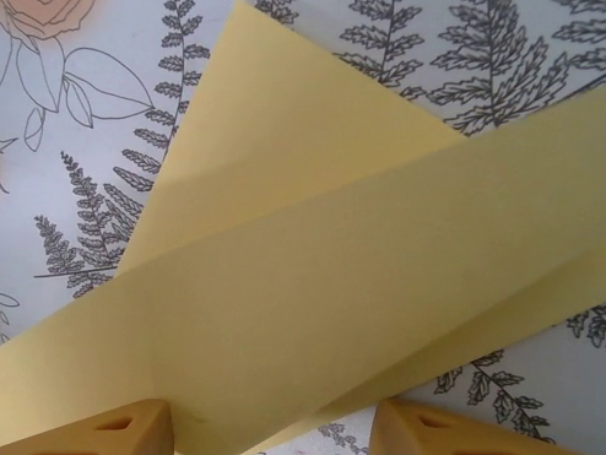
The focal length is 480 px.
Is distance camera to the surface at column 432, row 194 smaller than 0.04 metres?
No
Next, the distance between the surface at column 298, row 222 and the surface at column 141, row 259.
That's roughly 0.05 metres.
Looking at this photo, what's the depth of the surface at column 141, row 259?
0.10 metres.
